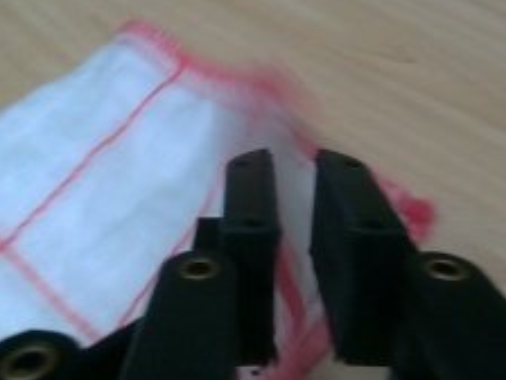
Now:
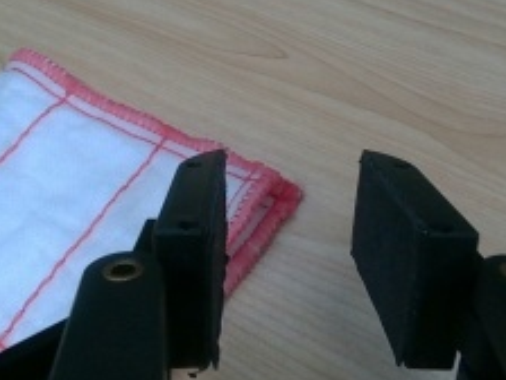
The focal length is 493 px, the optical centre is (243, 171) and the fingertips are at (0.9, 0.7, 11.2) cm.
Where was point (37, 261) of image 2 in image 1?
[144, 256]
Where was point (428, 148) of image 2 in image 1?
out of view
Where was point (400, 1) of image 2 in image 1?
out of view
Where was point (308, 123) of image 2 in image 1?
[439, 137]
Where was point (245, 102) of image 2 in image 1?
[369, 106]
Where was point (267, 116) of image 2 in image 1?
[394, 124]
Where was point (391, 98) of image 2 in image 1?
out of view
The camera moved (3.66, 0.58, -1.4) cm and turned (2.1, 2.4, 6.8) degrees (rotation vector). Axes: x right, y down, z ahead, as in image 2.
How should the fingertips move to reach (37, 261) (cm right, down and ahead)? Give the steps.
In image 1: (144, 256)
Lens distortion: small
With the camera's turn undone = (144, 256) rotated by (-2.1, -2.4, -6.8) degrees = (134, 288)
Parallax in x = 134 - 37 = 97 px
Pixels from centre = 134 - 243 = -109 px
Depth = (focal length * move right - pixels from centre * move ahead) / parallax = (493 * 3.66 - (-109) * (-1.4)) / 97 = (1804.38 - 152.6) / 97 = 1651.78 / 97 = 17.0 cm
Right of the camera = (x - centre x) * depth / focal length = (37 - 243) * 17.0 / 493 = -7.1 cm
Down from the camera = (y - centre y) * depth / focal length = (261 - 171) * 17.0 / 493 = 3.1 cm
Offset = (right, down, depth) - fingertips = (-7.1, 3.1, 17.0) - (0.9, 0.7, 11.2) = (-8.0, 2.4, 5.8) cm
Between the fingers? no
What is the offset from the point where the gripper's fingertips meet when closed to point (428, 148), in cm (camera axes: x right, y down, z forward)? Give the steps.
In image 1: out of view, so can't triangulate
Depth ~ 18.4 cm
Right of the camera = (x - centre x) * depth / focal length = (428 - 243) * 18.4 / 493 = 6.9 cm
Down from the camera = (y - centre y) * depth / focal length = (148 - 171) * 18.4 / 493 = -0.9 cm
Offset = (right, down, depth) - fingertips = (6.9, -0.9, 18.4) - (0.9, 0.7, 11.2) = (6.0, -1.6, 7.2) cm
Between the fingers? no
